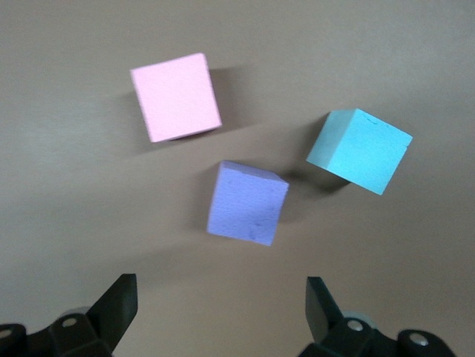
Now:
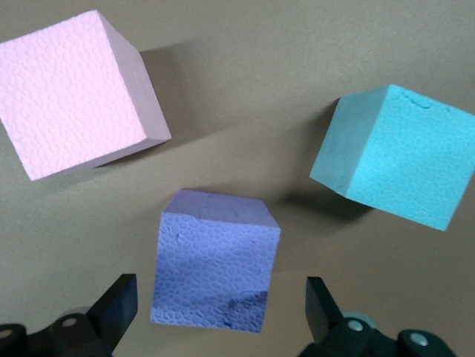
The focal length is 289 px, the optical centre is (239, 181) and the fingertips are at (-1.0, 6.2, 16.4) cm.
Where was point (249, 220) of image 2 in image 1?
[270, 178]
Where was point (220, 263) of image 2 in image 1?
[252, 200]
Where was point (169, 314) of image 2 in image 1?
[219, 228]
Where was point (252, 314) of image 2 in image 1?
[267, 233]
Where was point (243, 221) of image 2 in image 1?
[267, 178]
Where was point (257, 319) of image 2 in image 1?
[269, 236]
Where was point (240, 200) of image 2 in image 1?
[262, 170]
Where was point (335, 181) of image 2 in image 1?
[321, 161]
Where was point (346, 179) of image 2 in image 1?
[328, 160]
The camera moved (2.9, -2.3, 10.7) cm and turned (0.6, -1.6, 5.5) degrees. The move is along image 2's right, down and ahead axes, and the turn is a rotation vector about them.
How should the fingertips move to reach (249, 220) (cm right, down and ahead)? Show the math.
Match in image 1: (270, 178)
Lens distortion: small
With the camera's turn undone = (270, 178) rotated by (-0.6, 1.6, -5.5) degrees = (278, 178)
Shift in y = 178 - 220 = -42 px
Pixels from centre = 178 - 181 = -3 px
Depth = (focal length * move down - pixels from centre * move ahead) / shift = (289 * (-2.3) - (-3) * 10.7) / (-42) = (-664.7 - (-32.1)) / (-42) = -632.6 / (-42) = 15.1 cm
Right of the camera = (x - centre x) * depth / focal length = (249 - 239) * 15.1 / 289 = 0.5 cm
Down from the camera = (y - centre y) * depth / focal length = (220 - 181) * 15.1 / 289 = 2.0 cm
From the fingertips = (right, down, depth) - fingertips = (0.5, 2.0, 15.1) - (-1.0, 6.2, 16.4) = (1.5, -4.2, -1.3) cm
Would the fingertips close on that exact spot? no
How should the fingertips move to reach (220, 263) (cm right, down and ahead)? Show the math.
Match in image 1: (252, 200)
Lens distortion: small
With the camera's turn undone = (252, 200) rotated by (-0.6, 1.6, -5.5) degrees = (262, 201)
Shift in y = 201 - 263 = -62 px
Pixels from centre = 201 - 181 = 20 px
Depth = (focal length * move down - pixels from centre * move ahead) / shift = (289 * (-2.3) - 20 * 10.7) / (-62) = (-664.7 - 214) / (-62) = -878.7 / (-62) = 14.2 cm
Right of the camera = (x - centre x) * depth / focal length = (220 - 239) * 14.2 / 289 = -0.9 cm
Down from the camera = (y - centre y) * depth / focal length = (263 - 181) * 14.2 / 289 = 4.0 cm
From the fingertips = (right, down, depth) - fingertips = (-0.9, 4.0, 14.2) - (-1.0, 6.2, 16.4) = (0.1, -2.2, -2.2) cm
Would the fingertips close on that exact spot? no
